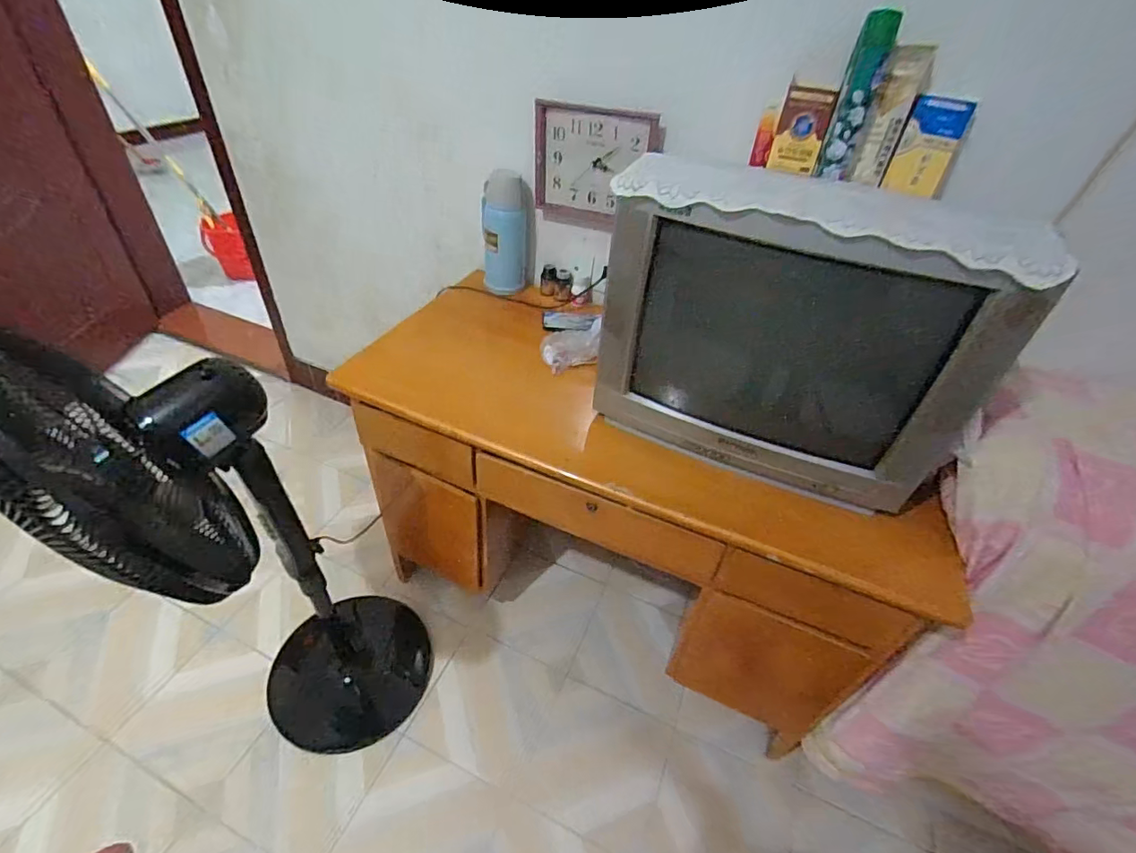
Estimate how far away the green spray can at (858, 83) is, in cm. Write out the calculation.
Edge pixels: (889, 7), (824, 178)
Physical span ≈ 30.6 cm
Apparent span = √((889 − 824)² + (178 − 7)²) = 183 px
Focal length ≈ 520 px
Distance from the camera = focal length × physical span / apparent span = 520 × 30.6 / 183 = 87.0 cm
